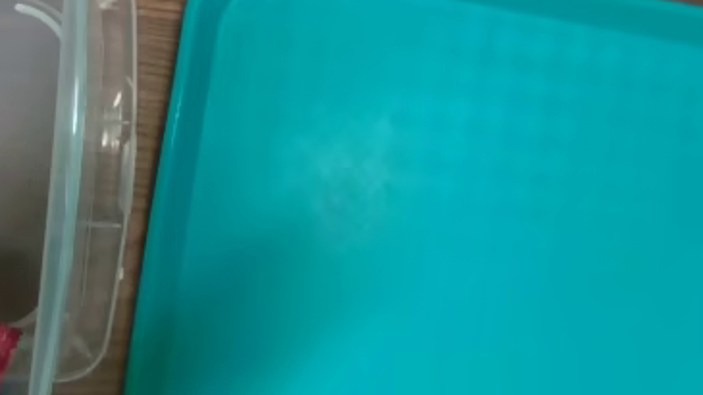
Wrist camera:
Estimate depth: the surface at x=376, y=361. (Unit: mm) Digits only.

302

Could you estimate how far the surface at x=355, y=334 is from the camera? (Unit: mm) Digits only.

299

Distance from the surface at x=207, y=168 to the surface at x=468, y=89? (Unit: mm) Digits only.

131

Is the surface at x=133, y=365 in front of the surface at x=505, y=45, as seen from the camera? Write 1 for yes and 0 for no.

1

